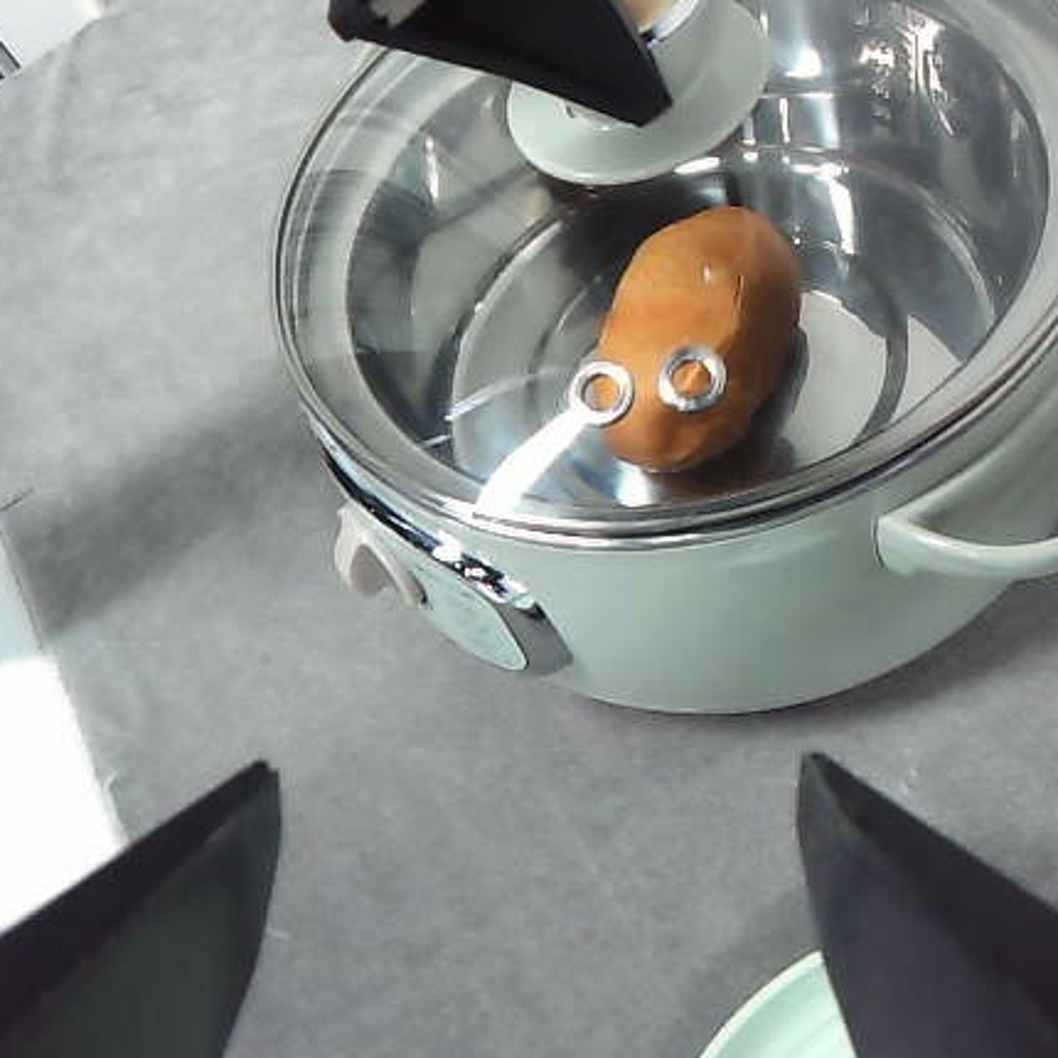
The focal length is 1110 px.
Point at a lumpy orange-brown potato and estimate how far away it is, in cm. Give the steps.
Position in the image: (707, 284)
Edges: (654, 468), (741, 206)
Apparent size = √((741 - 654)² + (468 - 206)²) = 276 px
Physical size ≈ 8.9 cm
Distance from the camera = focal length · physical size / apparent size = 1110 · 8.9 / 276 = 35.8 cm
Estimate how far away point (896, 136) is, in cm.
37.1
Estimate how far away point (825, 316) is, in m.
0.405
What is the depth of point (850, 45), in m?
0.364
